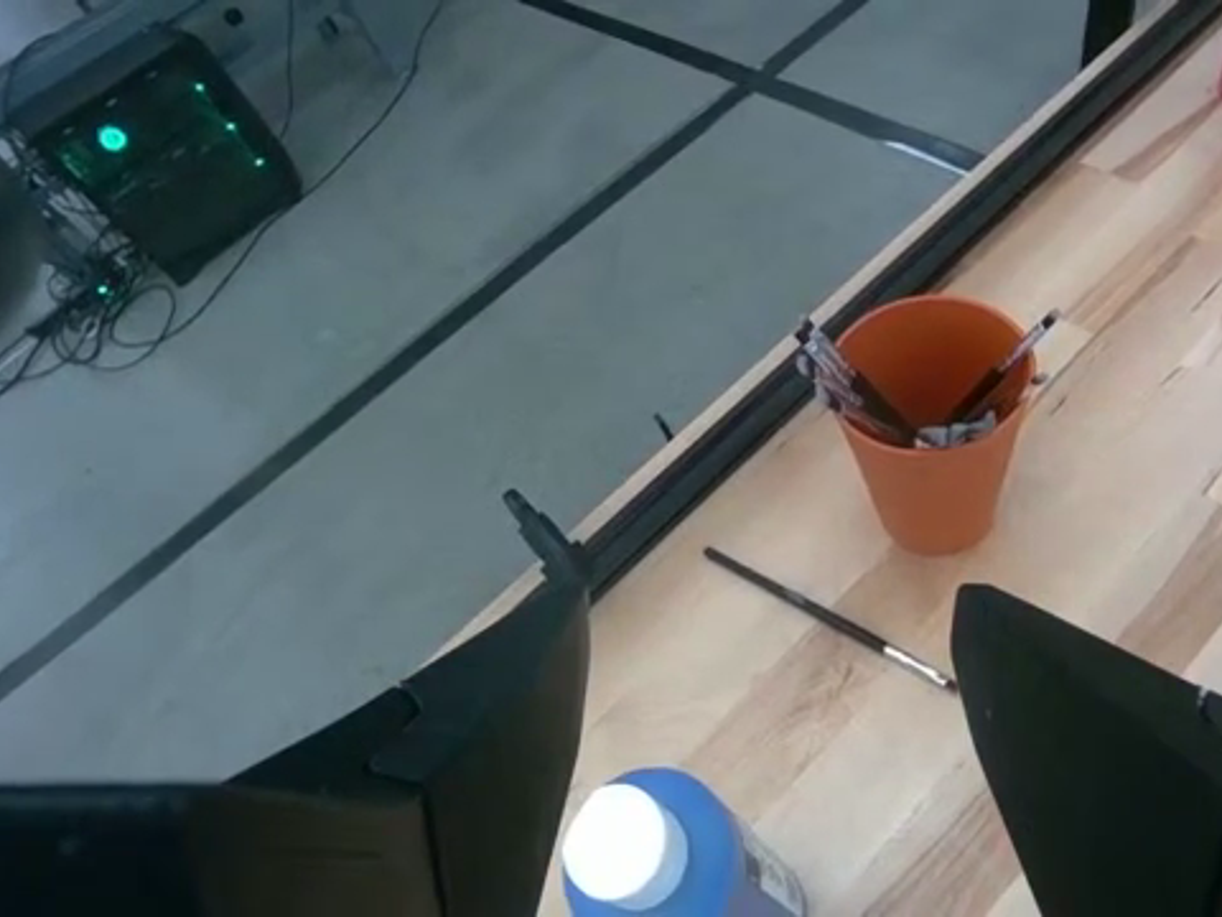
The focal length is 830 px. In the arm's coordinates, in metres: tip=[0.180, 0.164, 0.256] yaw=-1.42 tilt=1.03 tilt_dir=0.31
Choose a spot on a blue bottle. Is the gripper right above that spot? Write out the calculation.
Blue bottle: at (653, 854)
Spot straight below the gripper: below the image
Error right in the image ≈ -0.054 m
Error up in the image ≈ -0.004 m
Image right, in the arm's axes = (cos(yaw), sin(yaw)) = (cos(-1.42), sin(-1.42)) = (0.150, -0.989)
Image up, in the arm's axes = (-sin(yaw), cos(yaw)) = (0.989, 0.150)
Move = error right * image right + error up * image up = -0.054 * (0.150, -0.989) + (-0.004) * (0.989, 0.150) = (-0.012, 0.053) m
Goal = tip + move = (0.180, 0.164) + (-0.012, 0.053) = (0.168, 0.217) m
Distance to move = sqrt((-0.012)^2 + 0.053^2) = 0.054 m
Lined up (within 0.02 m)? 0.054 >= 0.02, so no
